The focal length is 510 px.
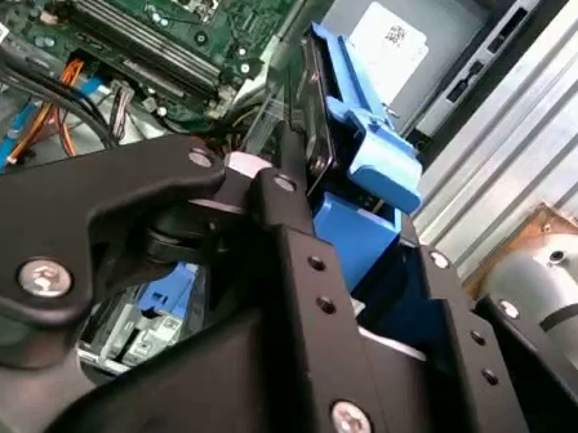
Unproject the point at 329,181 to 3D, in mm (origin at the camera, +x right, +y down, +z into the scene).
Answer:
(11, -9, 133)

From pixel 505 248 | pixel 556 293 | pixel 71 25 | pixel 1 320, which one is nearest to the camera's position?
pixel 1 320

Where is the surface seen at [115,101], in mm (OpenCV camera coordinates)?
(-143, -95, 419)

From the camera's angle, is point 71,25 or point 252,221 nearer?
point 252,221

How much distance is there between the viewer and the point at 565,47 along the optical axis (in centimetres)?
44.2

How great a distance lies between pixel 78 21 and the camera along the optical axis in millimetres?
398

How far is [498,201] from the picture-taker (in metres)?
0.521

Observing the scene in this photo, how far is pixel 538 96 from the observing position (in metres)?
0.464

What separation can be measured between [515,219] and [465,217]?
0.176 ft

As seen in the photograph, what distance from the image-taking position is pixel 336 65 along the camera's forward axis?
0.623 ft

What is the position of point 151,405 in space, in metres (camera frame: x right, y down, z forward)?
(-0.017, 0.023, 0.062)

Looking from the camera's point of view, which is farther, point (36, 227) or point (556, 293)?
point (556, 293)

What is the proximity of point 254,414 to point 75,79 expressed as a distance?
40.6 cm

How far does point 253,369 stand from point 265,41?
0.376 metres

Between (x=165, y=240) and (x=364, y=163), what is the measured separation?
5.5cm

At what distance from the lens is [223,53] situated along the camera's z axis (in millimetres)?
417

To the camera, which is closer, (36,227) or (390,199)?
(36,227)

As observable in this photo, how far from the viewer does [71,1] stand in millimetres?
391

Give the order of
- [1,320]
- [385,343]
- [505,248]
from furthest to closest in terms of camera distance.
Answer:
[505,248], [385,343], [1,320]

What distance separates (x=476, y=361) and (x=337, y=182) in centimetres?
6.0

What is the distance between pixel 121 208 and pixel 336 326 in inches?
1.64

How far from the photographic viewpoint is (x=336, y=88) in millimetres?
174

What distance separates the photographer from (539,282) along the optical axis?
485mm
